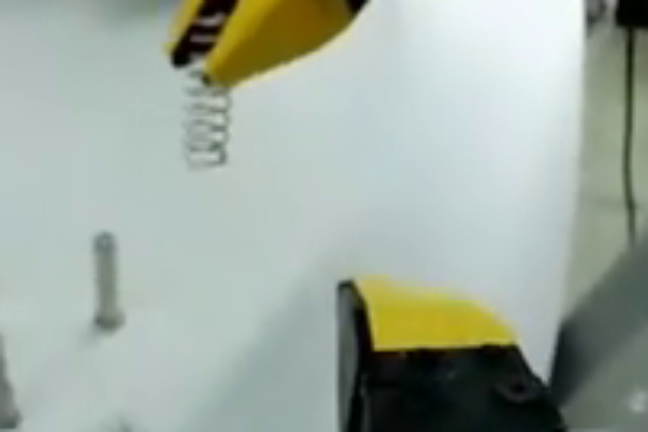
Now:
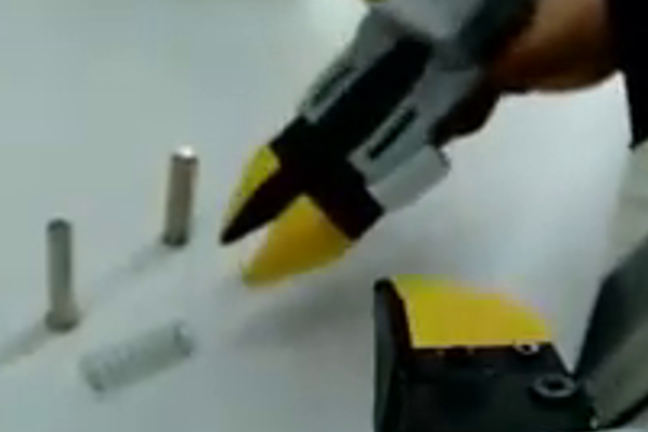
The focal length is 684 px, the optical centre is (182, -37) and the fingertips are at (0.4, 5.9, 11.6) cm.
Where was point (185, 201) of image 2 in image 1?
[115, 279]
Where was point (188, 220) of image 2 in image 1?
[120, 299]
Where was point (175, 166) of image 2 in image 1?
[103, 243]
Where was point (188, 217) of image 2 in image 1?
[119, 295]
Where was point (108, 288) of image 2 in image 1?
[46, 382]
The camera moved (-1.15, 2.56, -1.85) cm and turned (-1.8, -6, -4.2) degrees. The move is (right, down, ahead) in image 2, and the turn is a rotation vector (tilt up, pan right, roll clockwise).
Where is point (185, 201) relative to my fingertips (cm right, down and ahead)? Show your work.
Match in image 1: (115, 279)
Lens distortion: too large to triangulate
Depth by eye ≈ 35.1 cm
Right of the camera ≈ 0.1 cm
Down from the camera ≈ 12.8 cm
From the fingertips = (right, down, depth) - fingertips = (0.1, 12.8, 35.1) - (0.4, 5.9, 11.6) = (-0.3, 6.9, 23.5) cm
Would the fingertips close on that exact spot? no
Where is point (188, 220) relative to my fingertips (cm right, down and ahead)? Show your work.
Match in image 1: (120, 299)
Lens distortion: too large to triangulate
Depth by eye ≈ 35.8 cm
Right of the camera ≈ 0.3 cm
Down from the camera ≈ 14.2 cm
From the fingertips = (right, down, depth) - fingertips = (0.3, 14.2, 35.8) - (0.4, 5.9, 11.6) = (-0.1, 8.3, 24.2) cm
Would the fingertips close on that exact spot? no
